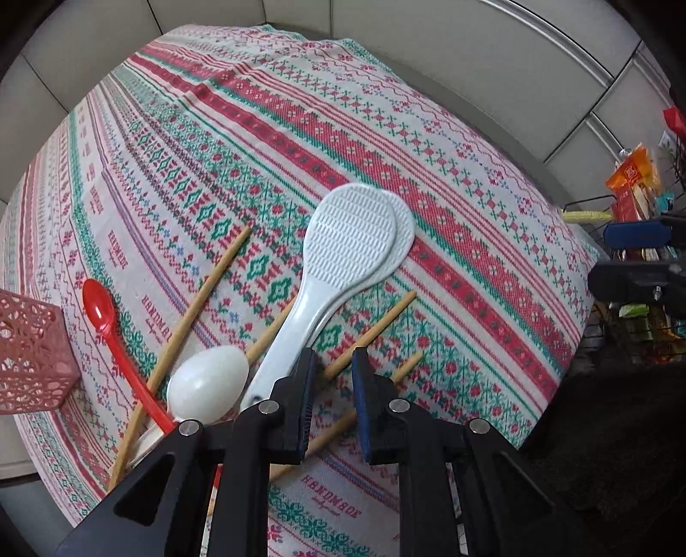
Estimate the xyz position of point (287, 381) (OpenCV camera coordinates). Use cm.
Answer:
(-1.8, 3.5, 9.5)

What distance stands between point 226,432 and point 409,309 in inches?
4.17

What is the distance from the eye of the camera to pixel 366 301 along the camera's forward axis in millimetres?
137

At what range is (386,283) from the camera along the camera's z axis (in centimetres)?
14.0

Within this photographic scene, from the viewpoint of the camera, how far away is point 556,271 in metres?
0.142

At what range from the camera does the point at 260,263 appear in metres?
0.140

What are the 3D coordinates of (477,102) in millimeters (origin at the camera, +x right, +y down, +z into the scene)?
(354, -466, 458)

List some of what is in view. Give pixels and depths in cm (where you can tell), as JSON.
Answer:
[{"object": "patterned tablecloth", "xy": [386, 141], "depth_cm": 15.9}, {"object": "holder", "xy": [30, 351]}, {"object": "white spoon", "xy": [208, 383], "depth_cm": 11.6}, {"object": "red spoon", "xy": [100, 308]}]

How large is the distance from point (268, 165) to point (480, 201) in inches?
5.64

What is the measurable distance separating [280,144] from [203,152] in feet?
0.195

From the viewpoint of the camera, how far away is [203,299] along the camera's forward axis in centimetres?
13.4

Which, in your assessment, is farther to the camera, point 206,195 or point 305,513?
point 206,195

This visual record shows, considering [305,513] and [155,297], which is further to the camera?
[155,297]

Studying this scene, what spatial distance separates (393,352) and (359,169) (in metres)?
0.112

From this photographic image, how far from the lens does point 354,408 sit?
0.413 ft

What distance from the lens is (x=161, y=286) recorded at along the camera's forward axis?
137 millimetres

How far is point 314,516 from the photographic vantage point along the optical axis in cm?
10.9
